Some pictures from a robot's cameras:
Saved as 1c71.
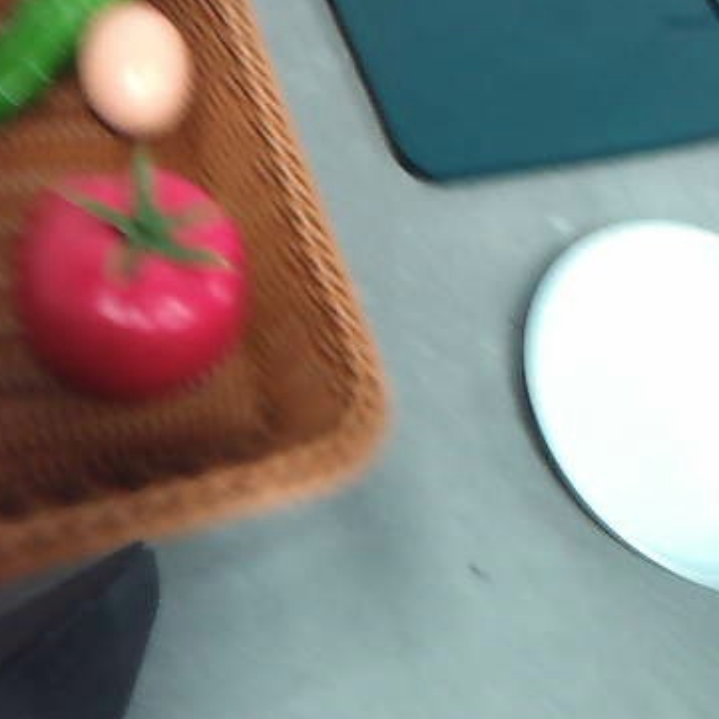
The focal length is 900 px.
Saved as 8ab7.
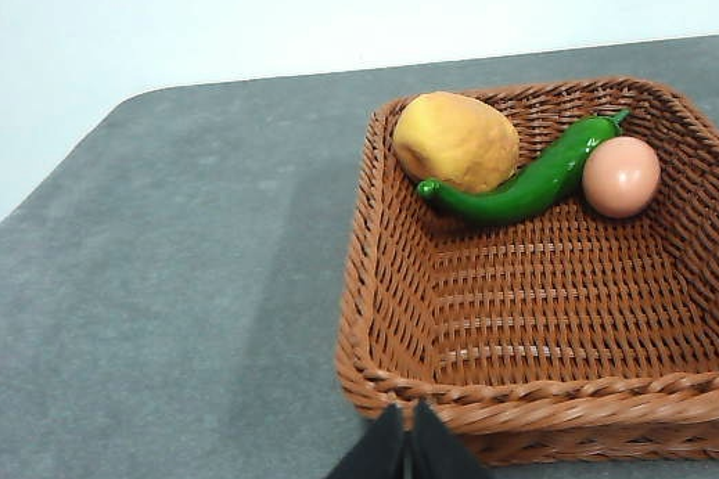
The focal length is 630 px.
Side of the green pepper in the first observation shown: left.
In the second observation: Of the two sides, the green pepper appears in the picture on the right.
